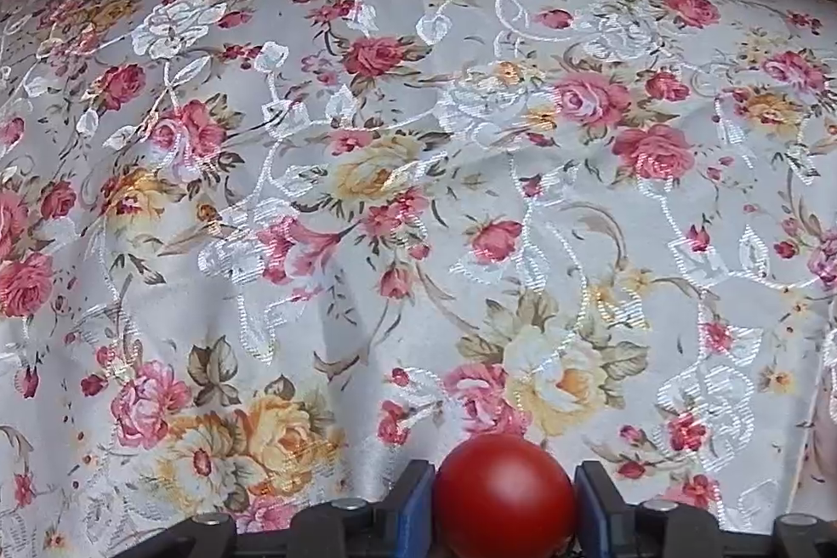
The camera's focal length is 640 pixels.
the red tomato at (501, 493), width
Measure in cm.
I'd put it at 3.2 centimetres.
From the camera, how far is the flowery cloth? Measure in cm.
That's 20.2 centimetres.
